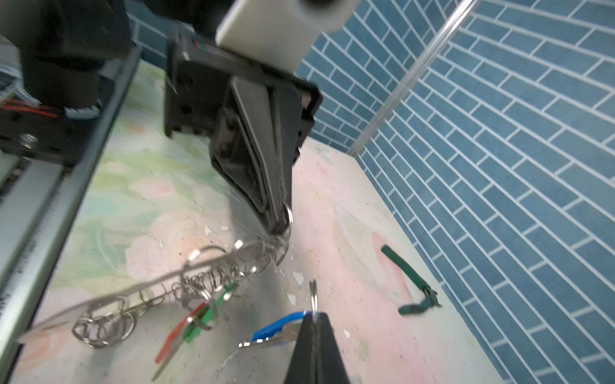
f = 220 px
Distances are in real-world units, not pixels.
the spot at (112,188) distance from the spot at (530,110): 84 cm.
range the spot at (442,36) to the spot at (421,156): 37 cm.
the spot at (442,36) camera depth: 71 cm.
